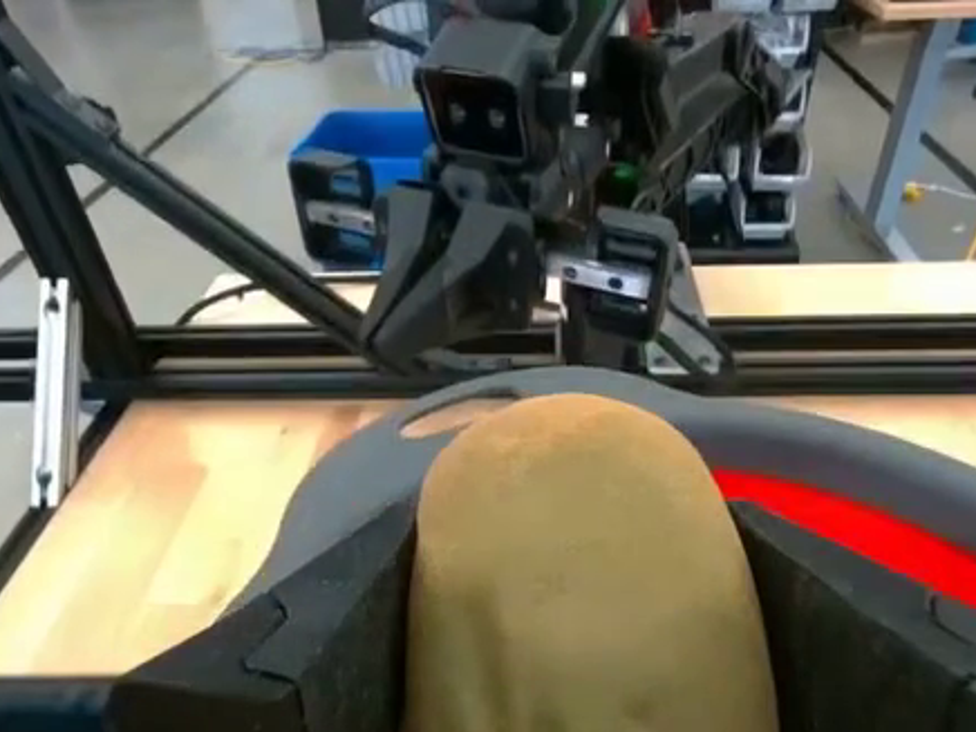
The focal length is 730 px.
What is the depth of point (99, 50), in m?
4.792
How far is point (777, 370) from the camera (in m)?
0.518
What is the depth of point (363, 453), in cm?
17.5
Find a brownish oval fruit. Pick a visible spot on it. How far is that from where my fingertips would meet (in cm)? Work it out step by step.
Where the fingertips would meet: at (569, 533), depth: about 10.9 cm
Brownish oval fruit: at (578, 587), depth: about 8.4 cm
Forward = object depth - fingertip depth = 8.4 - 10.9 = -2.5 cm
Right of the fingertips: about -0.1 cm
Down from the fingertips: about 0.2 cm
Straight-line distance = sqrt(forward^2 + right^2 + down^2) = sqrt((-2.5)^2 + (-0.1)^2 + 0.2^2) = 2.5 cm
